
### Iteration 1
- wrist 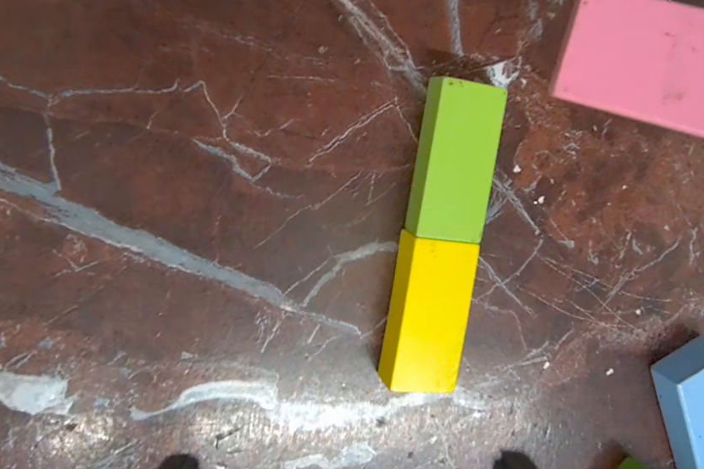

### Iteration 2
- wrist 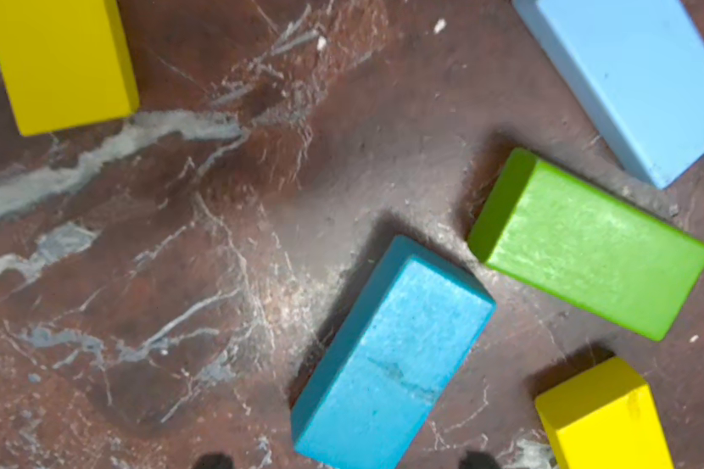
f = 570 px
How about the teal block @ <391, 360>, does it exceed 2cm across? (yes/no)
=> yes
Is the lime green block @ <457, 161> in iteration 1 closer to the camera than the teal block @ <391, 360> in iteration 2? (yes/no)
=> no
